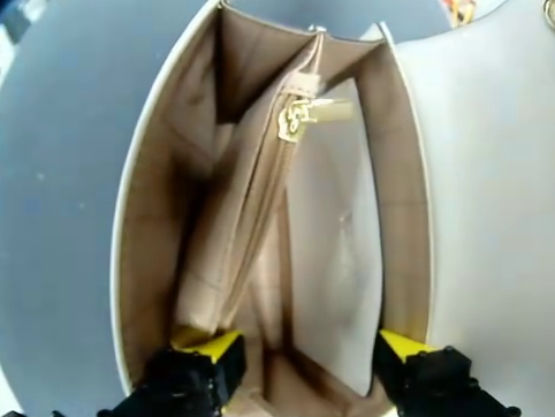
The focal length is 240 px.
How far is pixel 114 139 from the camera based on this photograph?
0.485 feet

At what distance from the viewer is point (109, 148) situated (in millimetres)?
147

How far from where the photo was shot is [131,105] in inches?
5.99

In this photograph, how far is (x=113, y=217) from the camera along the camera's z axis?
0.146 m

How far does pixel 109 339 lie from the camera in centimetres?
13.6
